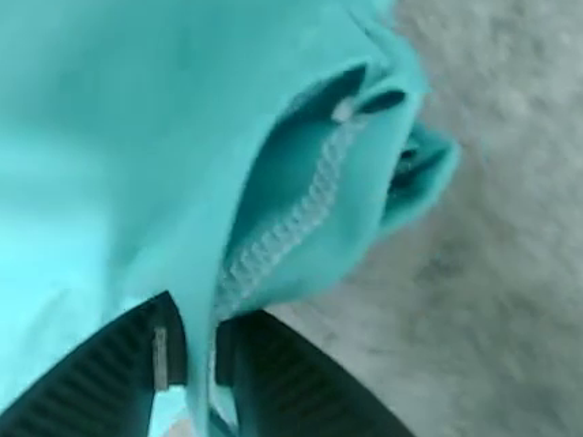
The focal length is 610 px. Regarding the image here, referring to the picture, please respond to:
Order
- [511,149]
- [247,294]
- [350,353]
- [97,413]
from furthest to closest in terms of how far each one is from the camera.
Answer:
[350,353], [511,149], [247,294], [97,413]

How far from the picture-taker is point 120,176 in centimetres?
14.5

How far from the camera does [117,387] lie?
10.0 centimetres

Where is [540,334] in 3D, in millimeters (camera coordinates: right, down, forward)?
(68, 32, 179)

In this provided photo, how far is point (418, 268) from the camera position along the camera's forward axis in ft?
0.557

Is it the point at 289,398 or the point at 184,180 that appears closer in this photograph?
the point at 289,398

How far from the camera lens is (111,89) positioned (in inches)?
5.45

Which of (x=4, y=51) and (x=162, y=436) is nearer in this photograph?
(x=4, y=51)

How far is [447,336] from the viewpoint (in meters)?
0.179

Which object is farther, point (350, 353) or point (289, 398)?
point (350, 353)

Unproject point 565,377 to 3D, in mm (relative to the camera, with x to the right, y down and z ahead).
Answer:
(77, 45, 185)

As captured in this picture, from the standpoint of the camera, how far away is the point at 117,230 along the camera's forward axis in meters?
0.149

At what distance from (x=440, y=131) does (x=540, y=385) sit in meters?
0.083

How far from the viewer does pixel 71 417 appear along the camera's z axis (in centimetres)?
9.1

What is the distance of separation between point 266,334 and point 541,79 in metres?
0.090

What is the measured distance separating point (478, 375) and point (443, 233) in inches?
1.83

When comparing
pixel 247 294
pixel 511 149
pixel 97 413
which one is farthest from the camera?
pixel 511 149

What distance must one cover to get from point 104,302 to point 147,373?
0.169 ft

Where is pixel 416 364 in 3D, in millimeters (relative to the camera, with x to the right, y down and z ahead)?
(35, 42, 182)

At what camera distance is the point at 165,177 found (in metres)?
0.145

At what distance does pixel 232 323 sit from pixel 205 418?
2.0 cm

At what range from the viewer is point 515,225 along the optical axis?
16.6 centimetres
